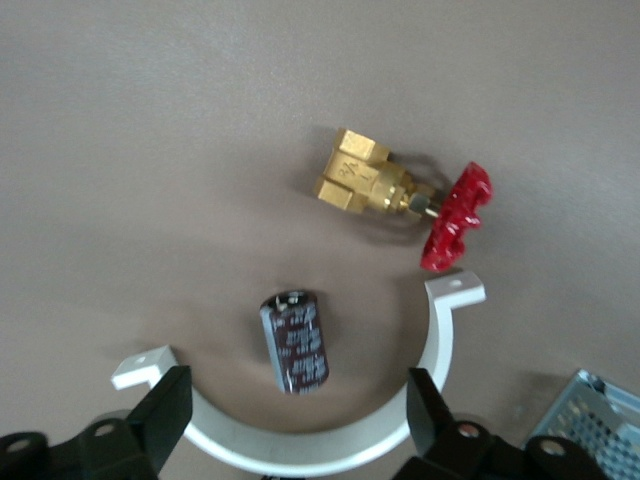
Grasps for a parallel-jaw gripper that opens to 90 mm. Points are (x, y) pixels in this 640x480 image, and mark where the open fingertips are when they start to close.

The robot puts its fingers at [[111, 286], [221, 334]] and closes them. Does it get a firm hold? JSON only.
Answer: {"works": false, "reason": "misses"}

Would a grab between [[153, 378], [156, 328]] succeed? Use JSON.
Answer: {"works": true}

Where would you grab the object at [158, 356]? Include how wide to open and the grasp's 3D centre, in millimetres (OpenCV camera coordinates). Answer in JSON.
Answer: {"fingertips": [[96, 329], [203, 374]], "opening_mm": 64, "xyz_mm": [-97, 61, 216]}

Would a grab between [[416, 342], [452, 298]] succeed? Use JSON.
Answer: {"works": false, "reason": "finger_hits_object"}

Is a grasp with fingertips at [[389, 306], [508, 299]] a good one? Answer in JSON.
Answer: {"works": true}

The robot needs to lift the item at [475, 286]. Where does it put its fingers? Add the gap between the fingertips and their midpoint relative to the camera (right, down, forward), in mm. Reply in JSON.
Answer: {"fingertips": [[405, 320], [463, 320]], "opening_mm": 32, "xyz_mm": [61, 42, 213]}

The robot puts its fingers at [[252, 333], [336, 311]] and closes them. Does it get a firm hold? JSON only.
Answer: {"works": true}

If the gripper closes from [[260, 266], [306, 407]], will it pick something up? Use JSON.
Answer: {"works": true}

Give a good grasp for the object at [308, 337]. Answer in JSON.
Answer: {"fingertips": [[252, 346], [344, 328]]}

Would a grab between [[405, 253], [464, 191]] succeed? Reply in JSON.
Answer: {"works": false, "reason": "finger_hits_object"}

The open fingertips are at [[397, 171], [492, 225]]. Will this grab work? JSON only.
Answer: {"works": true}

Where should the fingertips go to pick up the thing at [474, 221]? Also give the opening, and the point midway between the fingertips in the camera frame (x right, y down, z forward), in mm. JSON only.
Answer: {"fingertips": [[398, 277], [490, 142]], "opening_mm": 77, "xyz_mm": [58, -15, 189]}

